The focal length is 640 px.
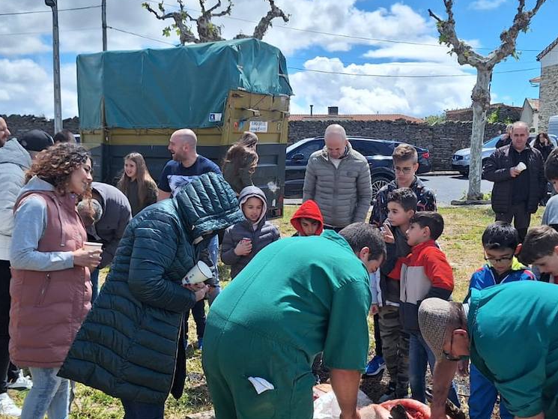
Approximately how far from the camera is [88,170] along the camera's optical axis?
3.42 m

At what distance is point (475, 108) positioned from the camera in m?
16.3

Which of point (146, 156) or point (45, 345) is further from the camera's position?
point (146, 156)

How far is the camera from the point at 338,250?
240 centimetres

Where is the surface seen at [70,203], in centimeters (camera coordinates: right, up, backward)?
(-110, 3, -340)

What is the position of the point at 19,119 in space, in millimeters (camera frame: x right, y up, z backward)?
(-10829, 3713, -27235)

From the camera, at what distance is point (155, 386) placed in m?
2.72

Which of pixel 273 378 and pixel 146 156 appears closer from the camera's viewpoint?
pixel 273 378

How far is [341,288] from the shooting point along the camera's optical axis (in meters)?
2.28

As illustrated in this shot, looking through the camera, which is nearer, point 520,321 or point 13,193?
point 520,321

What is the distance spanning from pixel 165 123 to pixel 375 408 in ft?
27.3

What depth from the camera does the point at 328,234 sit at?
8.39 feet

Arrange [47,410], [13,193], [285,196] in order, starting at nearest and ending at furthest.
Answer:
[47,410], [13,193], [285,196]

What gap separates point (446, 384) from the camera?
2.68 m

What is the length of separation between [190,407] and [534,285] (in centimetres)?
266

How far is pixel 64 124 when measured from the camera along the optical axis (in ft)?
87.9

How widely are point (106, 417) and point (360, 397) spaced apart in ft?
5.46

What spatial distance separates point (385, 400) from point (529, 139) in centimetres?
453

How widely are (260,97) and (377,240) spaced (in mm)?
8578

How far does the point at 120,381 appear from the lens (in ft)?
8.91

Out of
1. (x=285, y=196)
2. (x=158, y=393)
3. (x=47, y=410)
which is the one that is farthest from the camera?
(x=285, y=196)

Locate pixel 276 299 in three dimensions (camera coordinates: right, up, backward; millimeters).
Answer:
(-8, -321, -2260)

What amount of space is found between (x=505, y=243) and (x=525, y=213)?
173 inches
